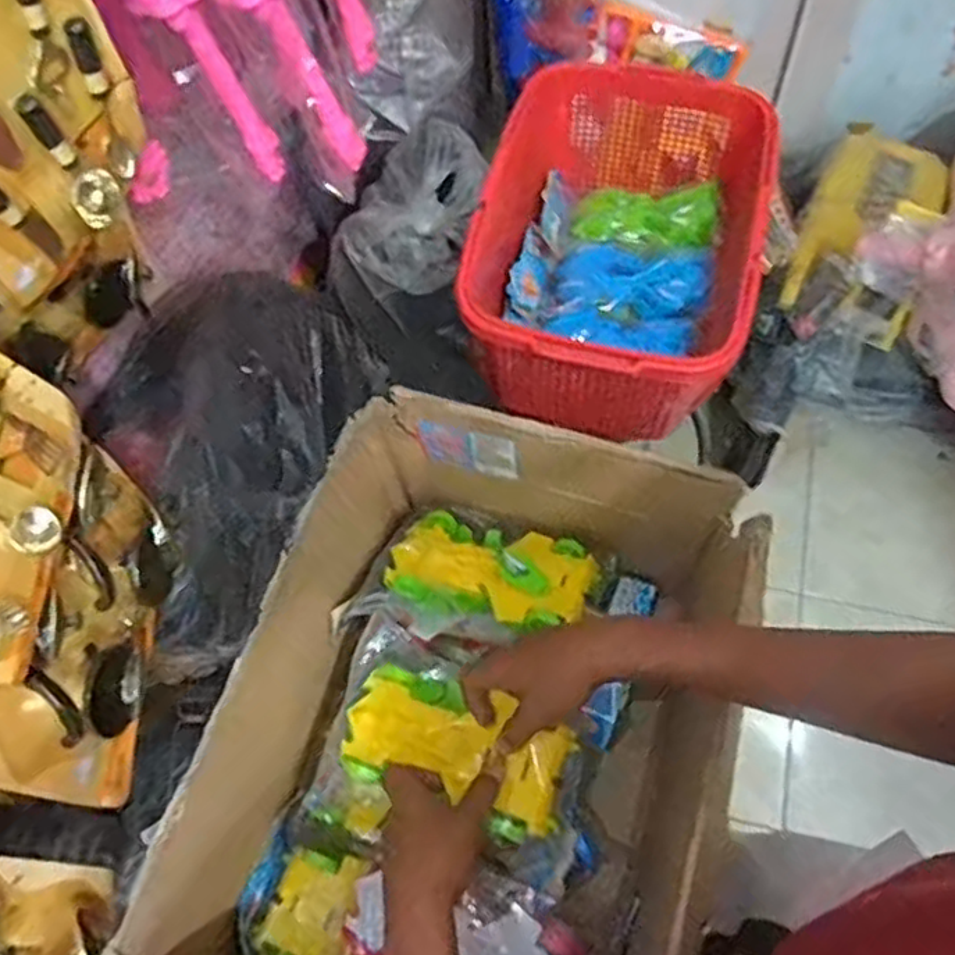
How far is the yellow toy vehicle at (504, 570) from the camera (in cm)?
70.0
